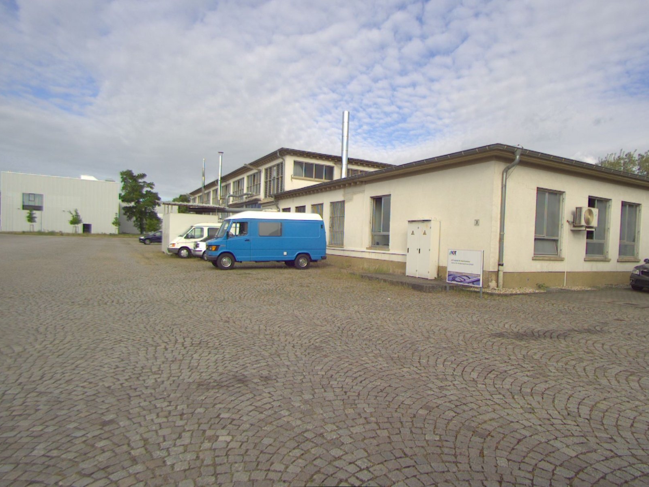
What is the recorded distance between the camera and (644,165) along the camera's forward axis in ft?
160

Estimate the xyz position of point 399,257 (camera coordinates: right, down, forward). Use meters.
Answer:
(3.08, 0.57, 16.16)

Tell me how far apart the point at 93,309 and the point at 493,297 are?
925 cm

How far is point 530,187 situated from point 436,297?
19.2ft

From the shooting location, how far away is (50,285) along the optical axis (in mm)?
10039

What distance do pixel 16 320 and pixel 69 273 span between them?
6.41 metres

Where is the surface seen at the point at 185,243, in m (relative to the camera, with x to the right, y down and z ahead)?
(-8.18, -0.01, 24.09)

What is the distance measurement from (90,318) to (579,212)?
14.6m

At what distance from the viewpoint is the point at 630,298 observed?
10.7 m

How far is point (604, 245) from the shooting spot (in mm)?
15339

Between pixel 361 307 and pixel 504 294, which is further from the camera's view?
pixel 504 294

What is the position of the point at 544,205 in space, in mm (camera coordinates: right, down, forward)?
(7641, -1254, 13489)

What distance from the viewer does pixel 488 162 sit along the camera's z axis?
12.2m

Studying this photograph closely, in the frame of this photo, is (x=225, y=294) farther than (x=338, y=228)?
No

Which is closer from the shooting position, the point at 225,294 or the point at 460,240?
the point at 225,294

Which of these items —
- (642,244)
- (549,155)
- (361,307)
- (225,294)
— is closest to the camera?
(361,307)

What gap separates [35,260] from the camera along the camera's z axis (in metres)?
16.2

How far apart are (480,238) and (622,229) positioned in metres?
8.57

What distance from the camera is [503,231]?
12.5 m

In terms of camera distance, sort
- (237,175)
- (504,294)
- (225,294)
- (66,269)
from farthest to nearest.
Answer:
(237,175) > (66,269) > (504,294) > (225,294)

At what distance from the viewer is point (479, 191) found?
12542 millimetres

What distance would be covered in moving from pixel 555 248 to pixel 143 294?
43.7 ft

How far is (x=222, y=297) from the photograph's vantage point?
956 cm
